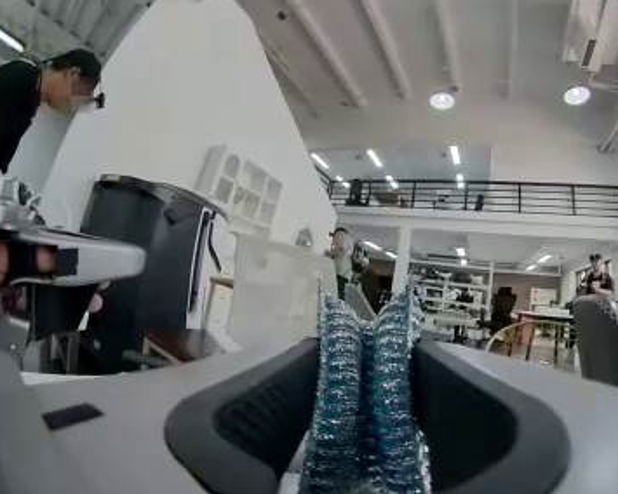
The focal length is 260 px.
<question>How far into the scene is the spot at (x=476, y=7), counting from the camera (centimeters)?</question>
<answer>268.5 cm</answer>
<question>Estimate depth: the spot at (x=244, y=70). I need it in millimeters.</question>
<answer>2674 mm</answer>
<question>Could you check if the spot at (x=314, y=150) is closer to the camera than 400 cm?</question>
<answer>no</answer>
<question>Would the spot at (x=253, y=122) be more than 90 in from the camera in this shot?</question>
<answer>yes</answer>
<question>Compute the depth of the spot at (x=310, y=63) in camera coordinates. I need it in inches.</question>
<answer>204.3 in</answer>
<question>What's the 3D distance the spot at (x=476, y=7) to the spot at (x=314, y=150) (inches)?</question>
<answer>191.9 in</answer>
